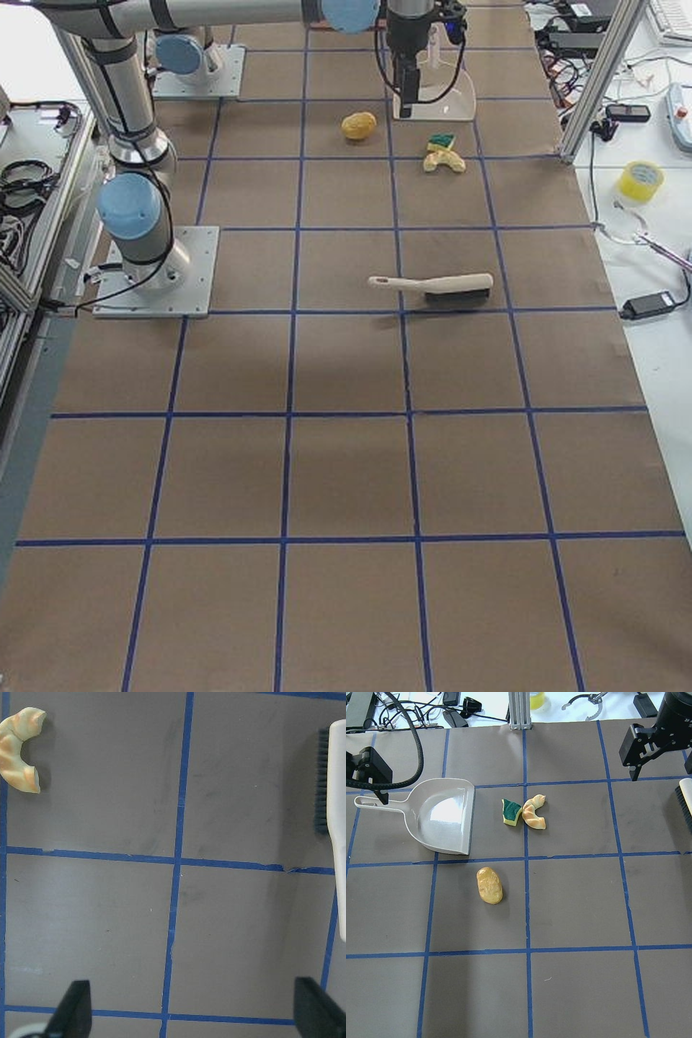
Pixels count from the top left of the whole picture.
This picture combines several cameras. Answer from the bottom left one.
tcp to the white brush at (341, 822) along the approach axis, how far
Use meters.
I'd say 0.267 meters.
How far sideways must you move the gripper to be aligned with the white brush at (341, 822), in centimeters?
Roughly 20.4 centimeters to the right for the white brush at (341, 822).
